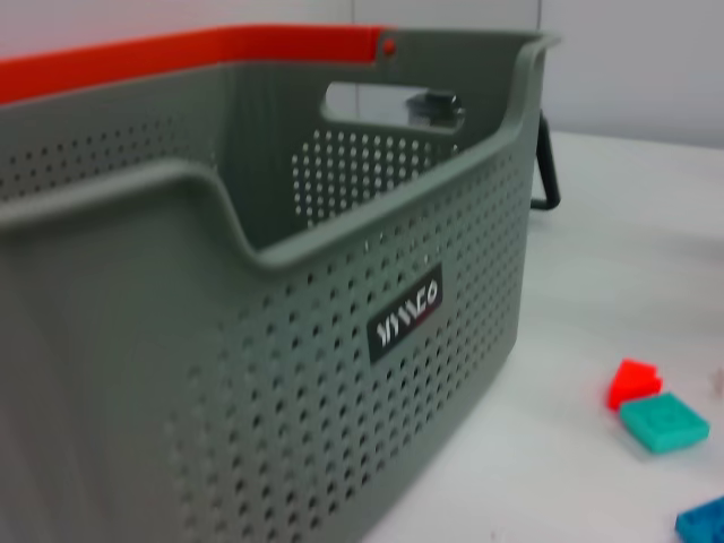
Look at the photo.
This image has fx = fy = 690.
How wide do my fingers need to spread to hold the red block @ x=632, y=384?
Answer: 0.024 metres
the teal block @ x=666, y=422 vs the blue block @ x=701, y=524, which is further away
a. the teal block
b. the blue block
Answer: a
